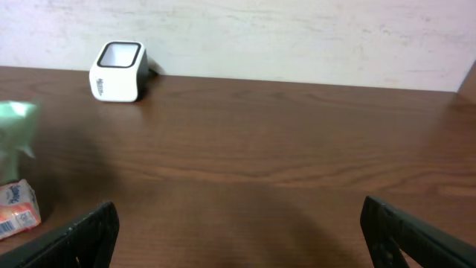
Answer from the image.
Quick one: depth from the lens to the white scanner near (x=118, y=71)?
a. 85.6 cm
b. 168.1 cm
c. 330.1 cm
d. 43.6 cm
d. 43.6 cm
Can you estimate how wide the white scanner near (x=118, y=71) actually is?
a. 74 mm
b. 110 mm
b. 110 mm
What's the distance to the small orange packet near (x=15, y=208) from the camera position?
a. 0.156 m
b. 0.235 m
b. 0.235 m
